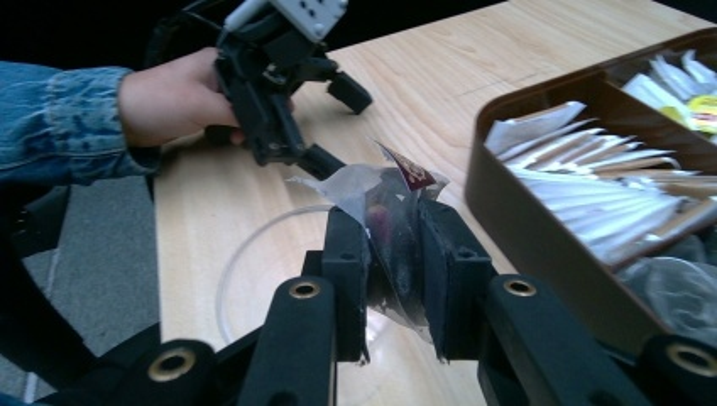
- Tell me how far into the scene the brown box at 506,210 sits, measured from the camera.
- 0.216 m
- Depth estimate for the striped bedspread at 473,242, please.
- Striped bedspread not found
